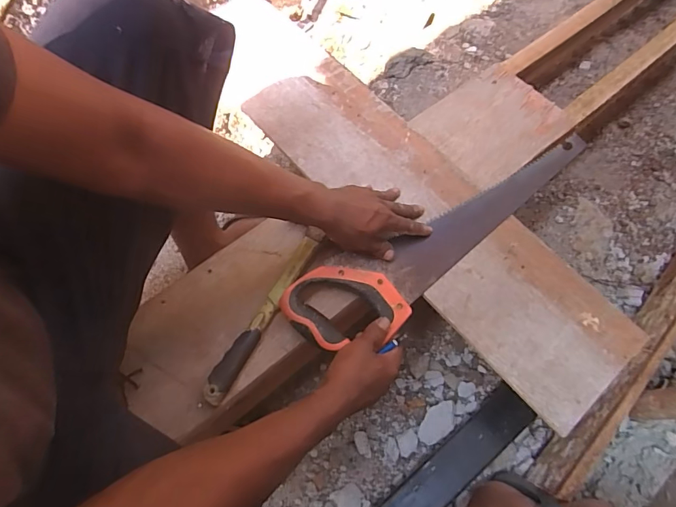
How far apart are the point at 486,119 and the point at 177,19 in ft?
1.603

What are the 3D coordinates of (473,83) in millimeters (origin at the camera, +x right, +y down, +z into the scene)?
(229, -288, 726)

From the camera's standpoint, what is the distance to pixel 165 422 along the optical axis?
511 millimetres

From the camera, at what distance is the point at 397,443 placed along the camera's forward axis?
2.078ft

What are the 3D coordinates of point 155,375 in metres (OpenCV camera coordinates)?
(-0.227, 0.152, 0.533)

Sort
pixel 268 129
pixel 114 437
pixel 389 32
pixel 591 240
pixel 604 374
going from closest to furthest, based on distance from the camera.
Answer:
pixel 114 437
pixel 604 374
pixel 268 129
pixel 591 240
pixel 389 32

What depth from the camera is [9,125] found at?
0.247 metres

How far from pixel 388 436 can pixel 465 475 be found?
11.7 centimetres

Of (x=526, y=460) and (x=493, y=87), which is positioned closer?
(x=526, y=460)

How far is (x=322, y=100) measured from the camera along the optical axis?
2.264 feet

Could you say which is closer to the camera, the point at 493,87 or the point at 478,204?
the point at 478,204

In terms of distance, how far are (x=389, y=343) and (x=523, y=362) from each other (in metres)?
0.168

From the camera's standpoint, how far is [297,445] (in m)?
0.385

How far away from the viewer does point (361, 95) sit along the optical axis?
69.5cm

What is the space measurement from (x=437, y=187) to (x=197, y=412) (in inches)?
17.29

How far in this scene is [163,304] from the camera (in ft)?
1.872

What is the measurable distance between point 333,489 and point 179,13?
2.039ft

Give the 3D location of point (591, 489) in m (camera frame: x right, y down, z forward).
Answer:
(0.356, 0.331, 0.600)

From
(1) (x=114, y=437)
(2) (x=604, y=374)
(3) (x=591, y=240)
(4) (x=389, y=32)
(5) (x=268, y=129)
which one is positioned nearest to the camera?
(1) (x=114, y=437)

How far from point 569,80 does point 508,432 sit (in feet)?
2.281

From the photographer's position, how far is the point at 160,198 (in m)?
0.374

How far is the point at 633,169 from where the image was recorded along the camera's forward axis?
79.9cm

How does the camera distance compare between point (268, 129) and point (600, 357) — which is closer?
point (600, 357)
